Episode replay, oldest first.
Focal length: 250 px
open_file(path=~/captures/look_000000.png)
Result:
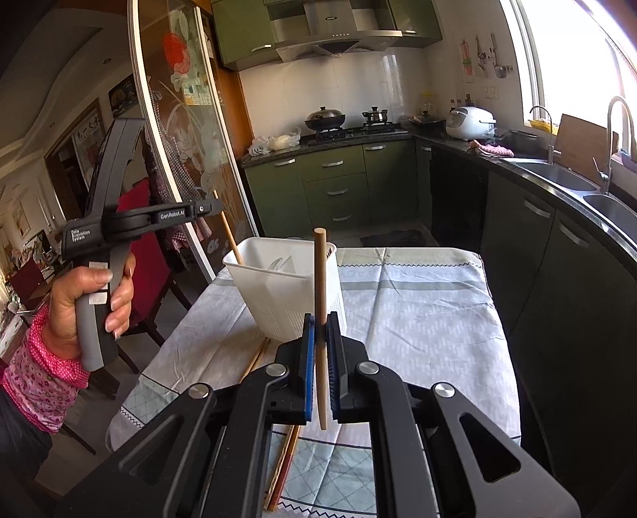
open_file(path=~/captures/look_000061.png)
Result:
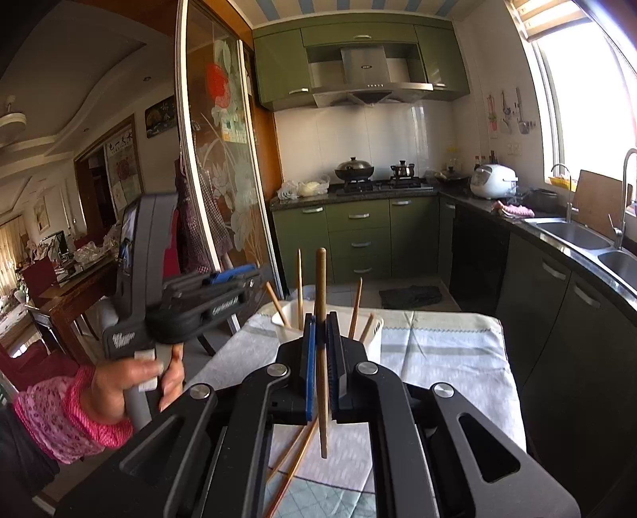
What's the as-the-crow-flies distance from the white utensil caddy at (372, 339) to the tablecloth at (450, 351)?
Approximately 25.4cm.

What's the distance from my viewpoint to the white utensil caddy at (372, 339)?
Approximately 26.4cm.

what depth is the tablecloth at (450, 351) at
Approximately 40.2cm.

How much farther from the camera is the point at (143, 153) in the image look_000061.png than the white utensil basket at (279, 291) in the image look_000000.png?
194.4cm.

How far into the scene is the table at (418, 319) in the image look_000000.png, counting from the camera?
Approximately 35.8cm.

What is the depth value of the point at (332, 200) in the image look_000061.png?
Approximately 174.3cm.

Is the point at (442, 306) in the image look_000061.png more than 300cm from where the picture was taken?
Nope.

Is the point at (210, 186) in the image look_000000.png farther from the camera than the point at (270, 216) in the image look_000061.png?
Nope.

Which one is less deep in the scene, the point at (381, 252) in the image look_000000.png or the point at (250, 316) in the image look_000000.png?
The point at (250, 316) in the image look_000000.png.

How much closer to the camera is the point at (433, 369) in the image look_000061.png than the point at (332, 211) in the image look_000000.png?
150.5cm.

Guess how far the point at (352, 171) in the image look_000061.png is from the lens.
Approximately 179.8cm.

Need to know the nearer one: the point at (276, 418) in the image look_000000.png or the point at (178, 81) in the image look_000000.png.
The point at (276, 418) in the image look_000000.png.

